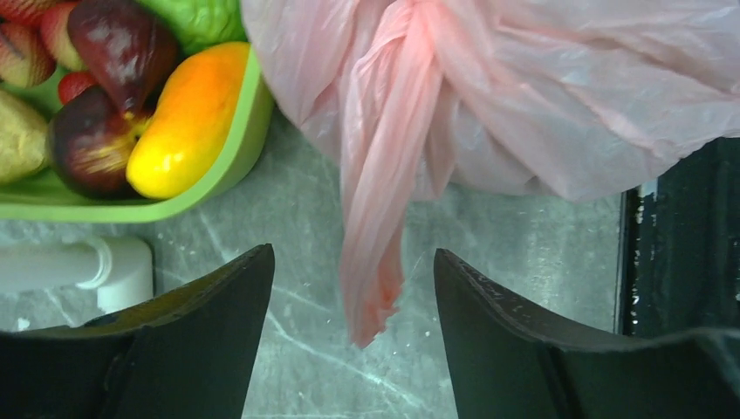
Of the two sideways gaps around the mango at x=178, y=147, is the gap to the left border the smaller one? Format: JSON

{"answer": "yes"}

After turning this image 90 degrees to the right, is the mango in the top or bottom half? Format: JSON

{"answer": "top"}

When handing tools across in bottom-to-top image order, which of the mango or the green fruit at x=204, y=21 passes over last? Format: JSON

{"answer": "the green fruit"}

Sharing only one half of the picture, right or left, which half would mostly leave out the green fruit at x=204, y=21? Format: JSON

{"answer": "right"}

